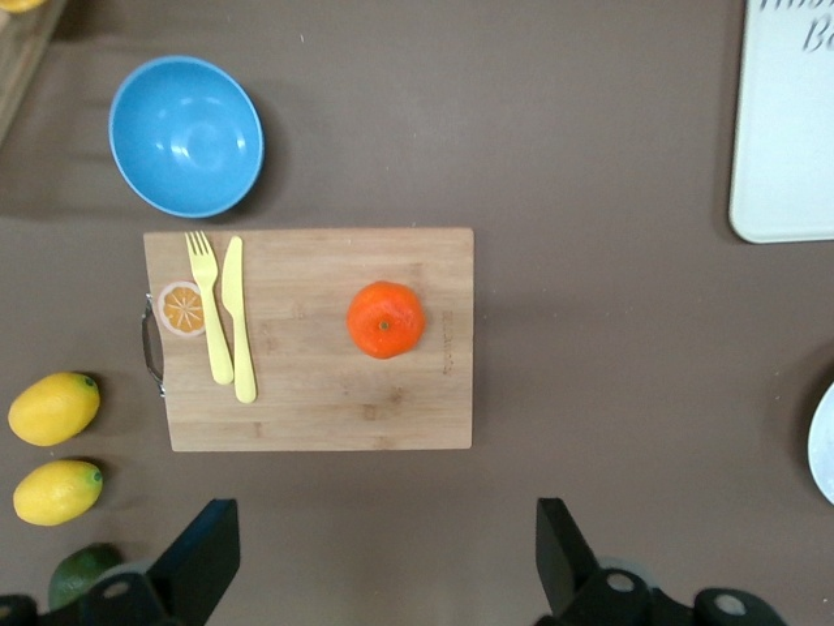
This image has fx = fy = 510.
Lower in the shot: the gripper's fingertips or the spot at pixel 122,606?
the spot at pixel 122,606

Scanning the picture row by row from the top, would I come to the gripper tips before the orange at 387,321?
no

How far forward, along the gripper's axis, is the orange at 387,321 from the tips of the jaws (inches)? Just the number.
12.0

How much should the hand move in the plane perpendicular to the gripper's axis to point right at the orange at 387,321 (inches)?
left by 0.8; up by 1.3

